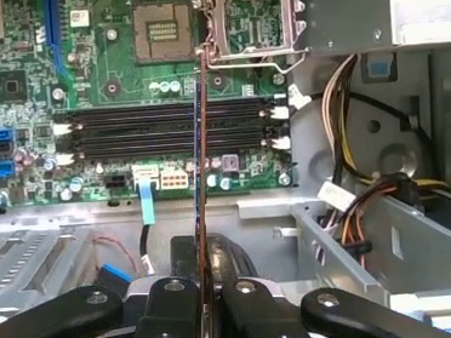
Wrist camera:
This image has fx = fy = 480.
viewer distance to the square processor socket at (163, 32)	339 millimeters.
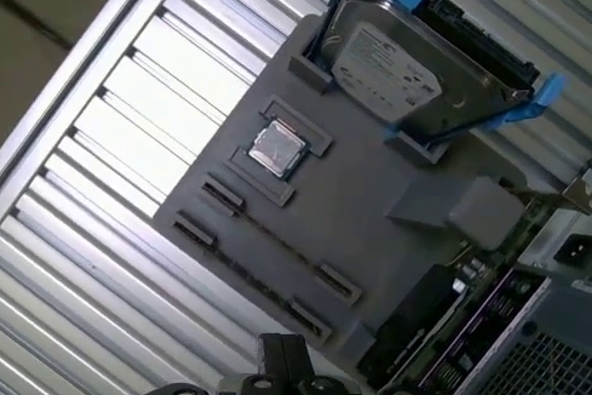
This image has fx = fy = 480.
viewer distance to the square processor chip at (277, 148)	357 millimeters.
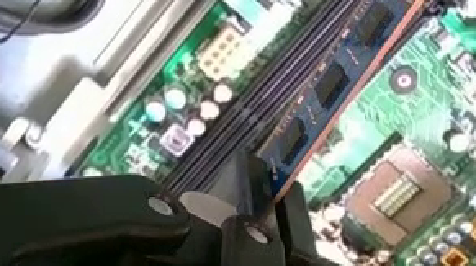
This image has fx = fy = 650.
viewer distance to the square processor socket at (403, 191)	296 millimeters.
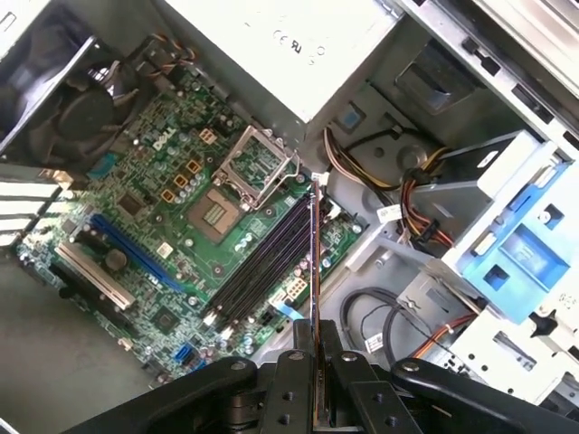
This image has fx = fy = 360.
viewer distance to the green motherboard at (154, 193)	342 millimeters.
